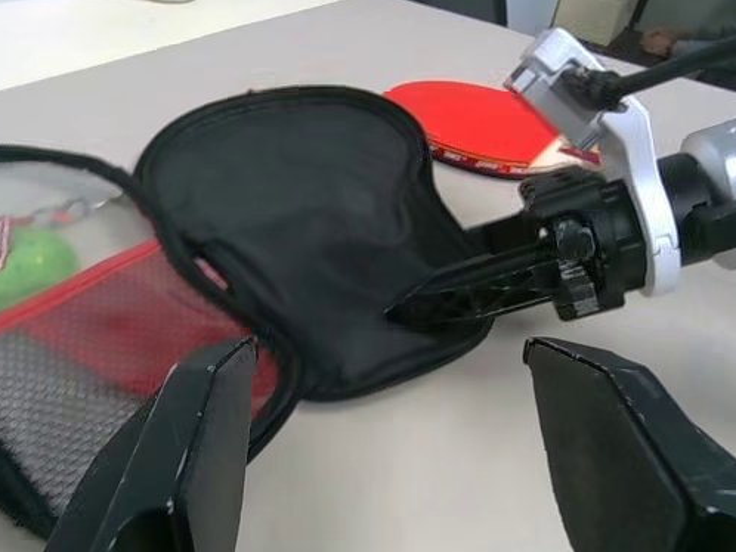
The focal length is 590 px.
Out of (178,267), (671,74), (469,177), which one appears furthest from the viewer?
(469,177)

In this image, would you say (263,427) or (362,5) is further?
(362,5)

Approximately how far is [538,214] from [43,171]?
0.288m

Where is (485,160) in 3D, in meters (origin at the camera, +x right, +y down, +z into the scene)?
(0.084, -0.083, 0.426)

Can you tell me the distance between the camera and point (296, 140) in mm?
395

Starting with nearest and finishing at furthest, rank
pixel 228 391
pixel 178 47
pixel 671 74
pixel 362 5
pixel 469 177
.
pixel 228 391, pixel 671 74, pixel 469 177, pixel 178 47, pixel 362 5

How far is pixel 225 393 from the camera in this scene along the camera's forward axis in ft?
0.252

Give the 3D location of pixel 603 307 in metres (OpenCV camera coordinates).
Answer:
(0.100, 0.014, 0.250)

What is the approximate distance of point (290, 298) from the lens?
28.1 cm

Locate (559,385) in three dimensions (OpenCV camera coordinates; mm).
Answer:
(31, 18, 94)

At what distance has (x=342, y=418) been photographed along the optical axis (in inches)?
9.41

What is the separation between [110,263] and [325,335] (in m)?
0.109

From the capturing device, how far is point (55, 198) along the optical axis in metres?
0.326

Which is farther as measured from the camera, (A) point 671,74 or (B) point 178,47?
(B) point 178,47

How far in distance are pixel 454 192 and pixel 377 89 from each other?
17.9 centimetres

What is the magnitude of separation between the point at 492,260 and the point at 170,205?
0.183 meters

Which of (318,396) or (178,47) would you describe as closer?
(318,396)

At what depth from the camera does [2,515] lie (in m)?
0.183

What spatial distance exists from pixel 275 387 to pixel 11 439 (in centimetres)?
9.7

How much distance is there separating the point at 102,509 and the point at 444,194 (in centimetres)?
36.0

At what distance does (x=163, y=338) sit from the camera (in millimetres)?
245

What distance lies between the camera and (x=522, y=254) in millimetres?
250

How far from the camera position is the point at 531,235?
0.265 meters
